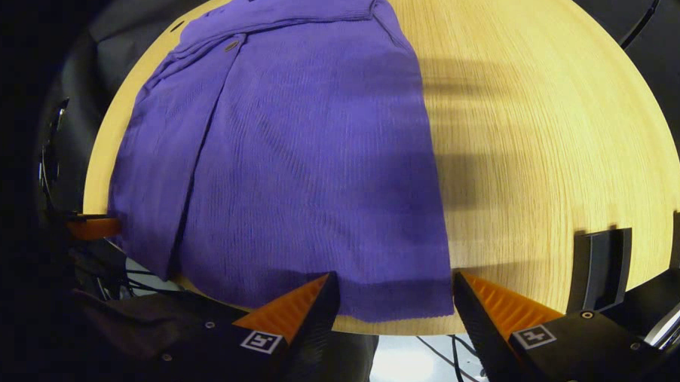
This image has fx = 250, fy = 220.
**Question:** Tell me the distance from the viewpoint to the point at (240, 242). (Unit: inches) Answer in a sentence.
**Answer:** The point at (240, 242) has a depth from the camera of 6.4 inches.

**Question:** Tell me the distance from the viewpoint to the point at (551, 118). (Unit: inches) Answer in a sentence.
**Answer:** The point at (551, 118) has a depth from the camera of 5.0 inches.

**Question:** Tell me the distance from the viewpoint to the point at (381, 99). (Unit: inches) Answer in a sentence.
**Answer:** The point at (381, 99) has a depth from the camera of 6.4 inches.

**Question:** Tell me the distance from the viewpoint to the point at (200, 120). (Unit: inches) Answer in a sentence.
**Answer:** The point at (200, 120) has a depth from the camera of 7.9 inches.

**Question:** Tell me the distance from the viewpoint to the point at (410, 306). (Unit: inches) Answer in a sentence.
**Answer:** The point at (410, 306) has a depth from the camera of 5.2 inches.

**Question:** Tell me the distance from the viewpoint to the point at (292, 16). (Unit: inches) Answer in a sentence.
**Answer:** The point at (292, 16) has a depth from the camera of 8.3 inches.

